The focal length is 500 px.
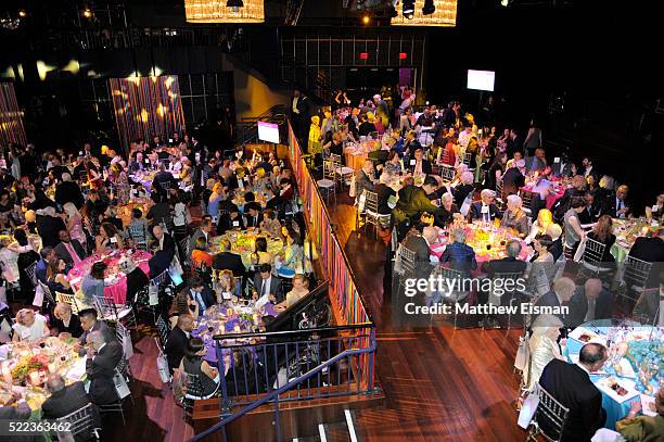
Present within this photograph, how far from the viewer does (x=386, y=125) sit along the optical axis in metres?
16.1

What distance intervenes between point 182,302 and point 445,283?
3.40 metres

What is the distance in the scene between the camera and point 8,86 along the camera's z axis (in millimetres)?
14531

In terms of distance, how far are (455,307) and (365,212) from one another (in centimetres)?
326

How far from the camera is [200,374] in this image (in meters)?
5.25

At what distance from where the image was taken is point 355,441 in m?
4.80

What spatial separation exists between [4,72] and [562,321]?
15813 millimetres

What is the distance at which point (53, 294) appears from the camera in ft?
22.8

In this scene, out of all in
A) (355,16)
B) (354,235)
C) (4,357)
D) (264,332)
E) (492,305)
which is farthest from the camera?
(355,16)

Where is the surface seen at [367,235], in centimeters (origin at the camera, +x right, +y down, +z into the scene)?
(66, 26, 934)

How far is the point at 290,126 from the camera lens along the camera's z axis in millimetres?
14328

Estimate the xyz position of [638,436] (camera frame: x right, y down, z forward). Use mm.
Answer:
(2339, 1639, 3803)

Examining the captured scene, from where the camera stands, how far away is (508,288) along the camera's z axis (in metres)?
6.52

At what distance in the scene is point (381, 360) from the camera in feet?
19.4

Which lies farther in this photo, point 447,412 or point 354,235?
point 354,235

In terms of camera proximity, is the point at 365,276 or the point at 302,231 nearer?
the point at 365,276

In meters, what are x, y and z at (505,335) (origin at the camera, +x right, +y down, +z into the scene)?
(2.22, 1.46, 6.41)

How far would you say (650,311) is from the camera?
19.7 feet

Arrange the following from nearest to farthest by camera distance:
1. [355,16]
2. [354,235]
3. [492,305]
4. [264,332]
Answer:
1. [264,332]
2. [492,305]
3. [354,235]
4. [355,16]

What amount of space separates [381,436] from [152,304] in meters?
4.26

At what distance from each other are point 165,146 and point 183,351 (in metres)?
11.4

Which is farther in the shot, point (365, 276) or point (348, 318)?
point (365, 276)

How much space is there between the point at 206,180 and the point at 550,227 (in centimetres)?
764
